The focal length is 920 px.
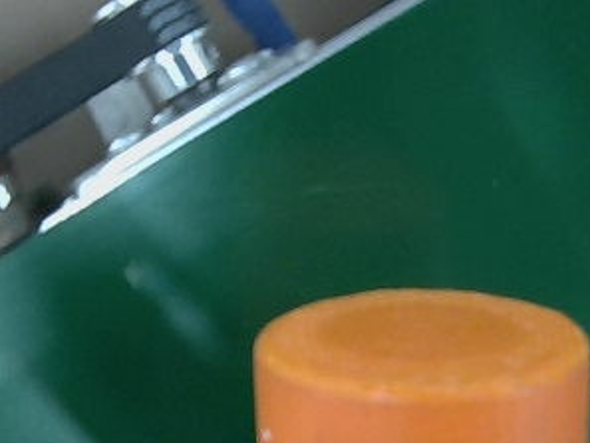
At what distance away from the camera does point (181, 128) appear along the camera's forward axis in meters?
0.163

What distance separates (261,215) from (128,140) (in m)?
0.029

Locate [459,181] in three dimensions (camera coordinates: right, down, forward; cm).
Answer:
(3.0, -0.7, 16.4)

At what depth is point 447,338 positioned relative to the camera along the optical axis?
0.127 metres

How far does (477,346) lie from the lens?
12.4cm

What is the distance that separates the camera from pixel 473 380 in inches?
4.46

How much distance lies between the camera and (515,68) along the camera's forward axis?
0.161m

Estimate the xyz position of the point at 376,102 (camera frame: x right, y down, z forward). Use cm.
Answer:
(1.4, -2.1, 16.1)

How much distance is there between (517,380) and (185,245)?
7.1cm

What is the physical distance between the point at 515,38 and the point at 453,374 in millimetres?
70

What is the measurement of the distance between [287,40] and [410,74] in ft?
0.240

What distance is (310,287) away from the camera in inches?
6.57

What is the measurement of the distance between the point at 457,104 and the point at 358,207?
2.5 cm

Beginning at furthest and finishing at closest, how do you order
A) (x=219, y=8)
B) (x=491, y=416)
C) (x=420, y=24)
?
(x=219, y=8) → (x=420, y=24) → (x=491, y=416)

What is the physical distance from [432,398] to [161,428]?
0.074 m

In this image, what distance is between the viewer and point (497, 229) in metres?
0.166

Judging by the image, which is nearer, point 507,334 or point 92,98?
point 507,334

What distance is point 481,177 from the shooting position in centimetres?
16.4

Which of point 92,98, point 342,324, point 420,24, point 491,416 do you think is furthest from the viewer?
point 92,98

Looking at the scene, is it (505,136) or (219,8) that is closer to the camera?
(505,136)

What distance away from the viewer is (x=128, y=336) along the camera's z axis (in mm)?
167

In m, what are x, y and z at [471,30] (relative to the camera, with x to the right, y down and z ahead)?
(0.031, -0.033, 0.159)

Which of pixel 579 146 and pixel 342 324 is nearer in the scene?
pixel 342 324
